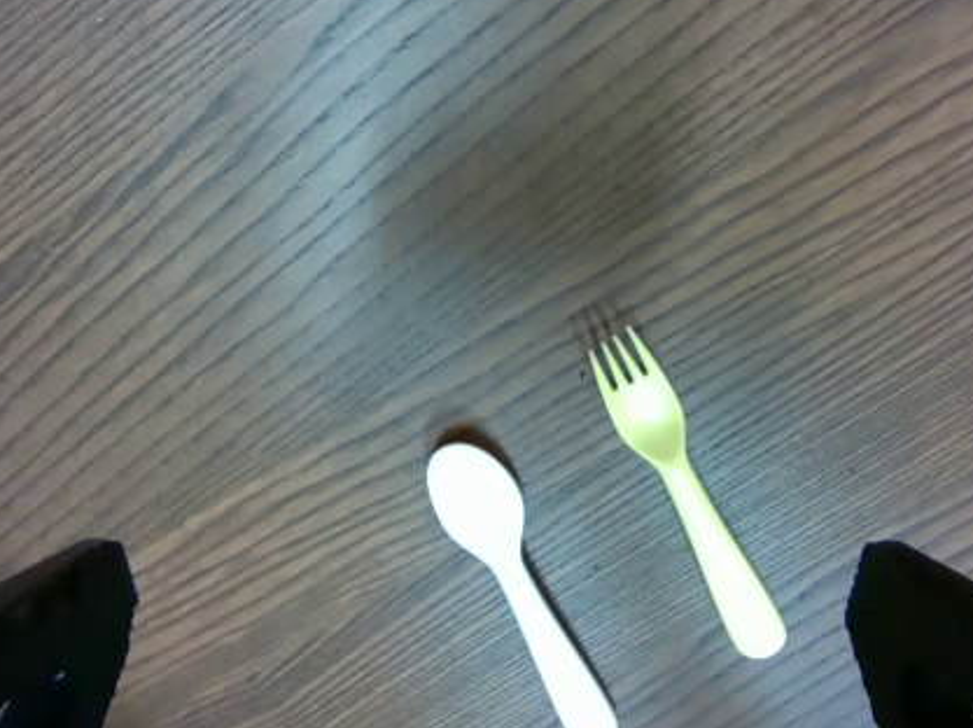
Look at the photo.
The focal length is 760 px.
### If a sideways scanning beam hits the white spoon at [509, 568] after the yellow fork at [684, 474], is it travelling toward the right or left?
left

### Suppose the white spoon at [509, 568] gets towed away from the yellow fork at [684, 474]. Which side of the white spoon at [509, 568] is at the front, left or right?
left

